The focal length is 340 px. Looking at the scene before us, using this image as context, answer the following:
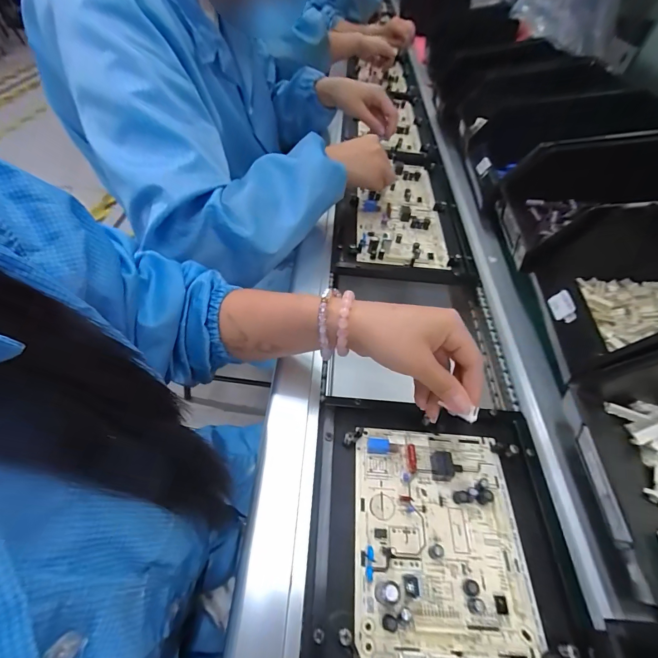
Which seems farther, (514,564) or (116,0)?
(116,0)

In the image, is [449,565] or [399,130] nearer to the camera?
[449,565]

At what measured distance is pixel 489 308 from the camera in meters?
0.434

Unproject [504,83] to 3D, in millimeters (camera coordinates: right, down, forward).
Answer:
(328, -460, 635)

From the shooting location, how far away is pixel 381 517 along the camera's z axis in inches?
10.72

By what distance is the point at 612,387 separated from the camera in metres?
0.287

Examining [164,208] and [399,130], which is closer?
[164,208]

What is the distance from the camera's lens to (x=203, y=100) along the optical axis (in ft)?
1.297

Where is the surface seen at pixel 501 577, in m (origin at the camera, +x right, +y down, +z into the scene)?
(0.128, 0.185, 0.251)

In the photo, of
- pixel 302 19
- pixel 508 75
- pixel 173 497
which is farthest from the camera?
pixel 302 19

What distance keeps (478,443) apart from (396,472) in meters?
0.085

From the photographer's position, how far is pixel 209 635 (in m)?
0.314

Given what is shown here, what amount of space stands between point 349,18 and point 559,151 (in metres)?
1.005

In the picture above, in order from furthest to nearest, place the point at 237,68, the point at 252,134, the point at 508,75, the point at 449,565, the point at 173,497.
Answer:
1. the point at 508,75
2. the point at 252,134
3. the point at 237,68
4. the point at 449,565
5. the point at 173,497

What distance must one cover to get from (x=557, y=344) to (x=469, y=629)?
26.5 cm

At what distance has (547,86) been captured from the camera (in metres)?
0.614

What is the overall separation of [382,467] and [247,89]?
1.934 ft

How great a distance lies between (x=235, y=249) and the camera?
0.368 metres

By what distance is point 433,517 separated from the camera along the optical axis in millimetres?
275

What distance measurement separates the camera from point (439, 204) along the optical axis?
0.544 metres

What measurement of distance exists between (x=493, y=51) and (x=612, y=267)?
2.065ft

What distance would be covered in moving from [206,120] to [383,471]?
1.397ft

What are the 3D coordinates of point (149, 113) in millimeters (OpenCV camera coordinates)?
(-175, -210, 330)
